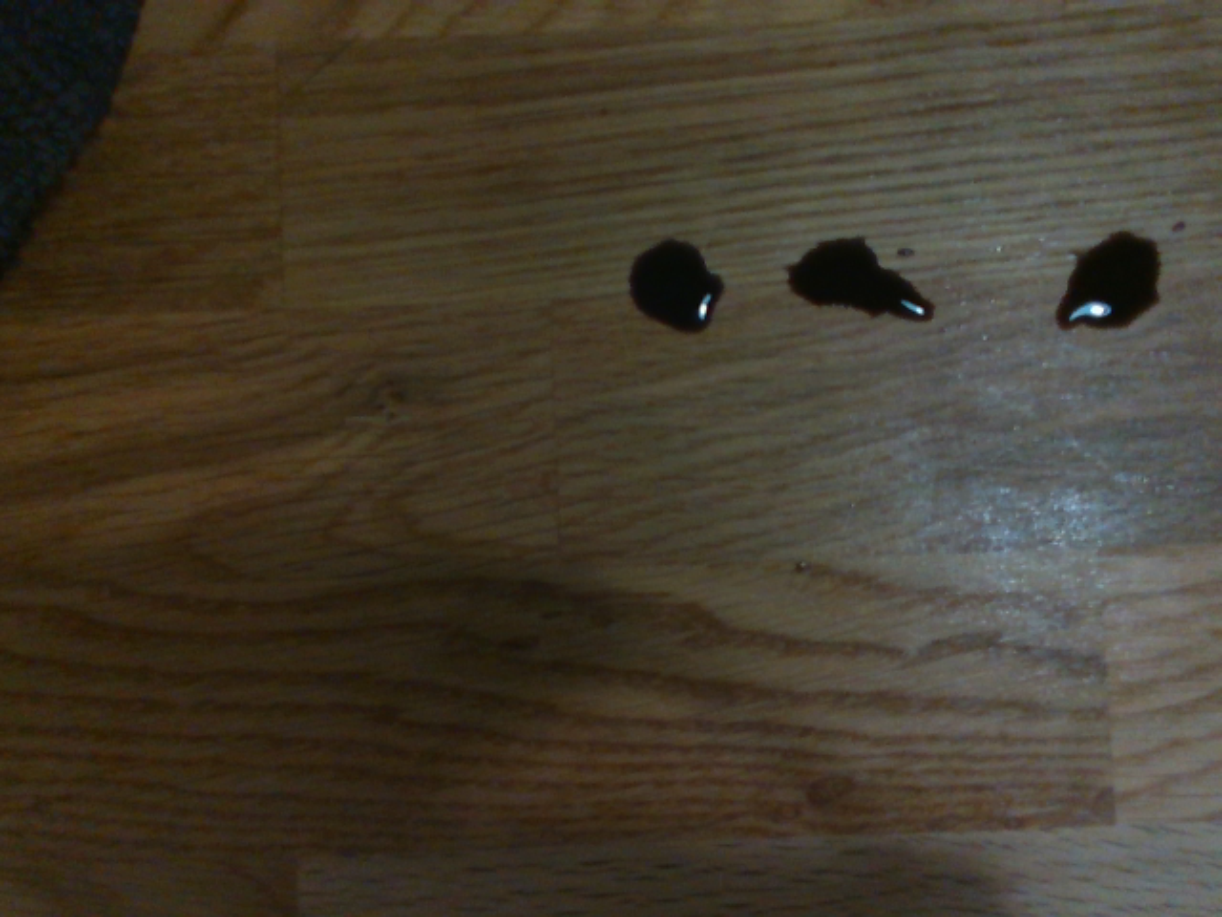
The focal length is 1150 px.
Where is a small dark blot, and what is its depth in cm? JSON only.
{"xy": [673, 285], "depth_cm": 20.8}
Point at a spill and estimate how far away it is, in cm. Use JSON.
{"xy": [1114, 281], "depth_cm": 20.8}
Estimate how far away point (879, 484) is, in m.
0.21
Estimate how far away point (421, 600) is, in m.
0.21
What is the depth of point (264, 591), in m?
0.21
